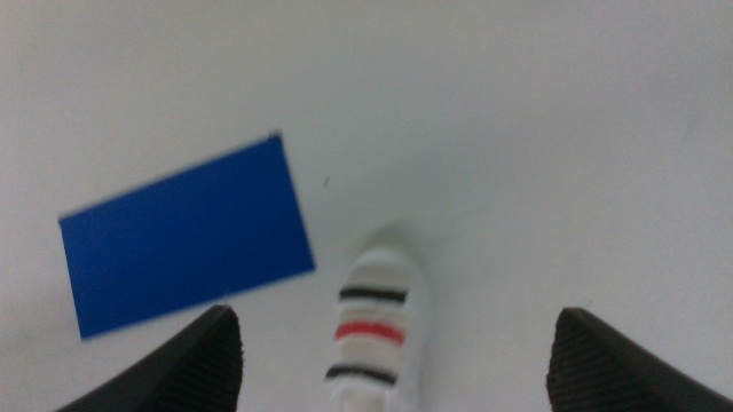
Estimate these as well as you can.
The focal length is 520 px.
[request] Quick check: fingertips to the white shoe, along the approach axis, how far, in centimetres?
[reply] Approx. 13.6 centimetres.
[request] Which side of the fingers is the white shoe on, and how far over, in centimetres?
[reply] 0.1 centimetres to the left.
